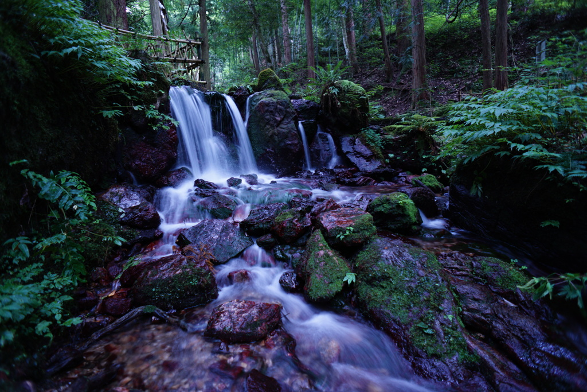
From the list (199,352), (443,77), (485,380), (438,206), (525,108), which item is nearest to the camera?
(485,380)

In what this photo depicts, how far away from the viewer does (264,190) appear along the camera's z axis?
22.3ft

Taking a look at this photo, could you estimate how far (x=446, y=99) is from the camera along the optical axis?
12477mm

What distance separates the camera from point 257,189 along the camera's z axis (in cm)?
706

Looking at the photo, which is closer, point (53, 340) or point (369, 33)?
point (53, 340)

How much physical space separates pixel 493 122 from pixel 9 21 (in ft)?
19.3

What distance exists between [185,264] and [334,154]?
26.4 ft

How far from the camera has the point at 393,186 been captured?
7.61 metres

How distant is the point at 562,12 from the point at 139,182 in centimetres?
834

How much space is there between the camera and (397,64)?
1717 centimetres

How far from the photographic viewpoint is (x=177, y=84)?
1113 centimetres

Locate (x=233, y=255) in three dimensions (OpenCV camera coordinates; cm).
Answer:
(-106, 104, 429)

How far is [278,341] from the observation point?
9.06 ft

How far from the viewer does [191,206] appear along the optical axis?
5707 mm

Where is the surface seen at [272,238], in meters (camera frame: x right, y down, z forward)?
(-0.39, 0.79, 4.55)

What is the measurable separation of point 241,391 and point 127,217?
3770mm

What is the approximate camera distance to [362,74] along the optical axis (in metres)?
18.5

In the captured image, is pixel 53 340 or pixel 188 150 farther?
pixel 188 150

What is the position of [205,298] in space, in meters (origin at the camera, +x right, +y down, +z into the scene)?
(-1.21, 1.41, 3.37)

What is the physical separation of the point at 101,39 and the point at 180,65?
1211 cm

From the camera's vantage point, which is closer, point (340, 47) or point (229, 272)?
point (229, 272)

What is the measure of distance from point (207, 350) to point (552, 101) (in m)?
4.94

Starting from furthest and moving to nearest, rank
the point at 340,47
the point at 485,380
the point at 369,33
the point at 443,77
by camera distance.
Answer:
the point at 340,47 → the point at 369,33 → the point at 443,77 → the point at 485,380
